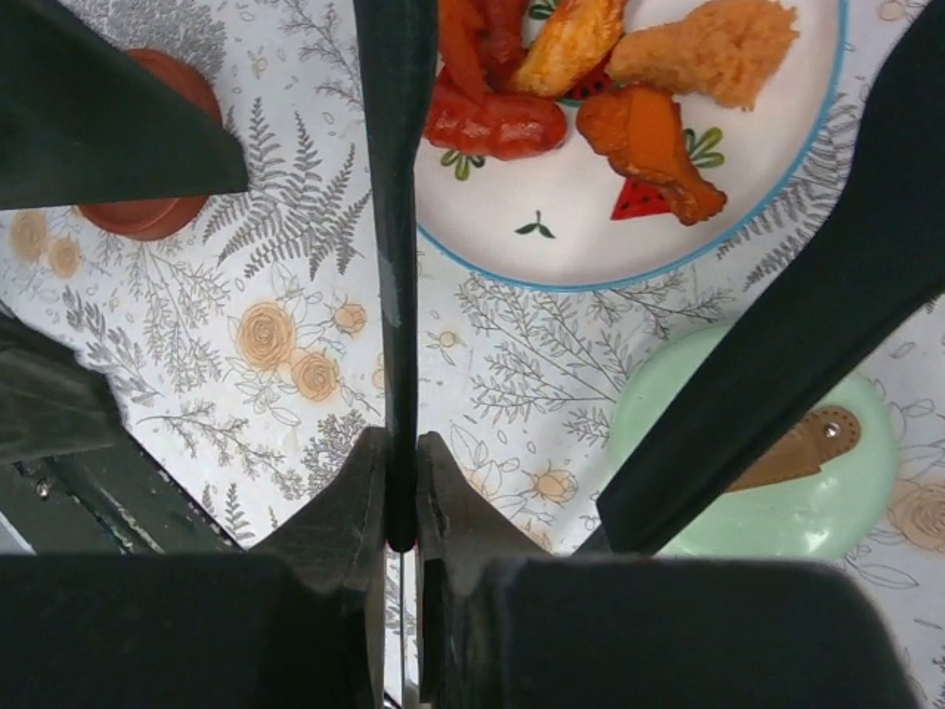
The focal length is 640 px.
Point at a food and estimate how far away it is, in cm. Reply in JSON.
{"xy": [629, 126], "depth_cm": 26.2}
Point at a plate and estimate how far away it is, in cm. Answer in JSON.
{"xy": [513, 214], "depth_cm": 30.9}
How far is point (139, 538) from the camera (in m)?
0.415
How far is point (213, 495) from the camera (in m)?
0.393
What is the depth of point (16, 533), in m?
0.456
